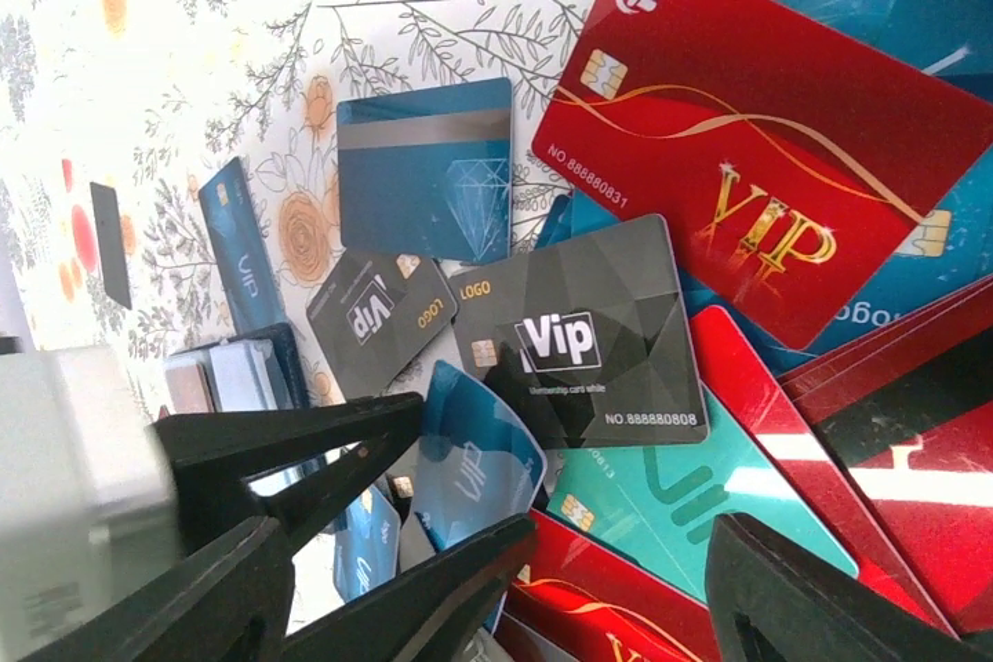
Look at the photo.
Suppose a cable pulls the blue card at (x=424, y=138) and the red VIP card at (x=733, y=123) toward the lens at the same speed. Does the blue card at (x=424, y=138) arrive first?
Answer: no
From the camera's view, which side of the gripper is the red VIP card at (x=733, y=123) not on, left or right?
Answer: left
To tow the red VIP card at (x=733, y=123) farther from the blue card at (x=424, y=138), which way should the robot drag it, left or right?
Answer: right
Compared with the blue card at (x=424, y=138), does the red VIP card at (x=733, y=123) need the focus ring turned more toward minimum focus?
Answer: yes
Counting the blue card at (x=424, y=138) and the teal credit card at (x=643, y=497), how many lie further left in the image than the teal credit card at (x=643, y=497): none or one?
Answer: one
